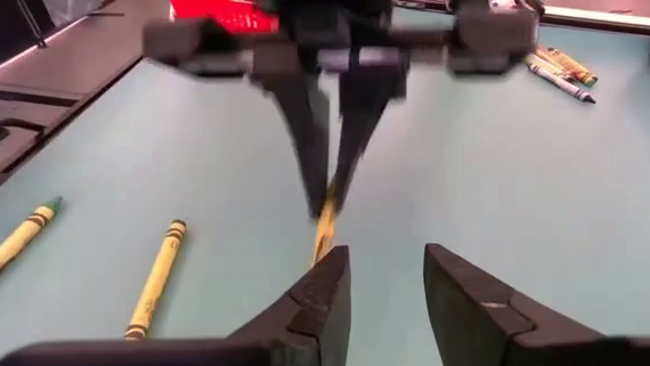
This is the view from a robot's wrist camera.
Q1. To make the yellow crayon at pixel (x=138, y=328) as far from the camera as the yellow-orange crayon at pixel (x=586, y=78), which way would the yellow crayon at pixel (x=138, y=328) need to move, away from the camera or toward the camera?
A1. away from the camera

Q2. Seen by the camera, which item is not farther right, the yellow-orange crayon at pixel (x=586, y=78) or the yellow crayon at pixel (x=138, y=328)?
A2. the yellow crayon

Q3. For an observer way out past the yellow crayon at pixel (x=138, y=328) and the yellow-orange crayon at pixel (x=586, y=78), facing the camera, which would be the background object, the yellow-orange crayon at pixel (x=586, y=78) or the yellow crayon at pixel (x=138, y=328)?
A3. the yellow crayon

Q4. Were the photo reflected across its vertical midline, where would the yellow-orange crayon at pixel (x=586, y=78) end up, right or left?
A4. left

